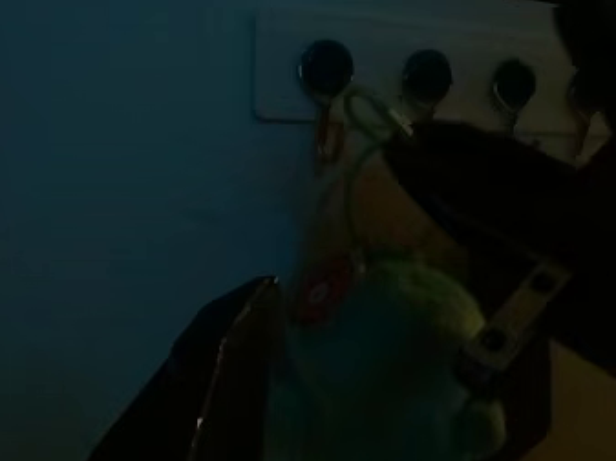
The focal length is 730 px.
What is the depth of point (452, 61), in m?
0.289
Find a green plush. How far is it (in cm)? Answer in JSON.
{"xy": [371, 414], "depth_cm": 22.7}
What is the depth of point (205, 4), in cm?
23.5
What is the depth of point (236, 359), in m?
0.086
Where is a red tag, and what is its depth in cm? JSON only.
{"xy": [326, 284], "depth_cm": 23.8}
